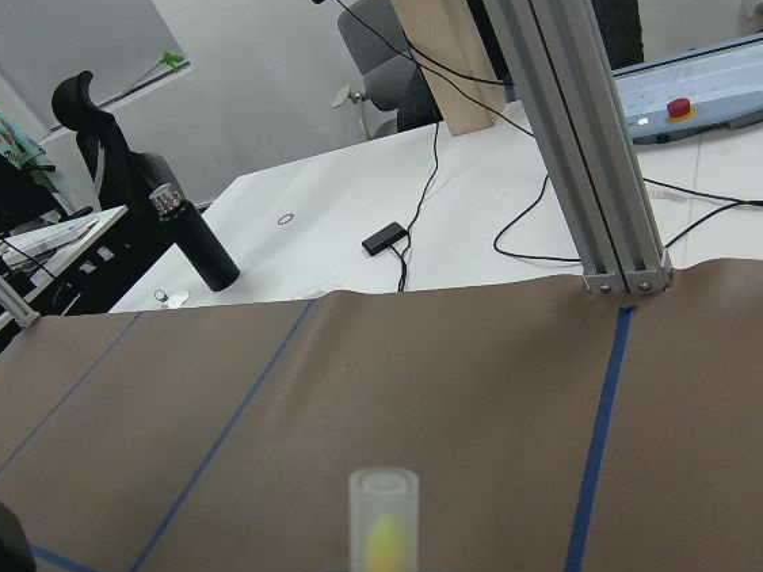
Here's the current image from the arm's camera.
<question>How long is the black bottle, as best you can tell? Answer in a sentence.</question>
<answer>The object referred to as the black bottle is roughly 23.3 cm long.</answer>
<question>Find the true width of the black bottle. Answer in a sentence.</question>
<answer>To grasp the black bottle, the gripper must open about 6.7 cm.</answer>
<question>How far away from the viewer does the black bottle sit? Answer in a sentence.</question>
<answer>Relative to the camera, the black bottle sits at a depth of 117.9 cm.</answer>
